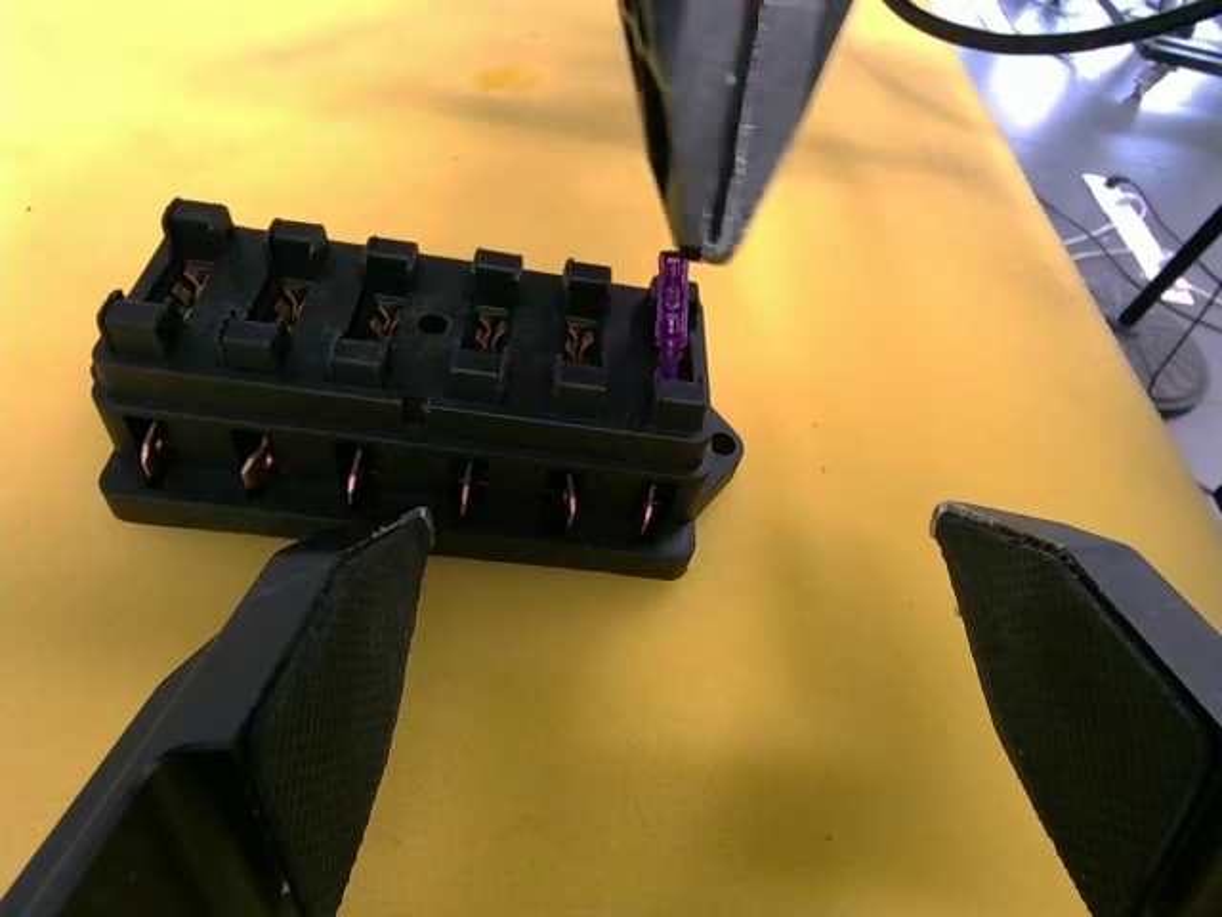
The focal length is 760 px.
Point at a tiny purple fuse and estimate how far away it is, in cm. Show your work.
Position in the image: (673, 339)
Opposite edges: (672, 253), (672, 377)
Size in pixels = 377 - 253 = 124 px
Real size ~ 1.9 cm
Distance = focal length * real size / size in pixels = 760 * 1.9 / 124 = 11.6 cm
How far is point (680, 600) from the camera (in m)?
0.121
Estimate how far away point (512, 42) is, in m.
0.236
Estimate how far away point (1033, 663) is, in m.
0.080
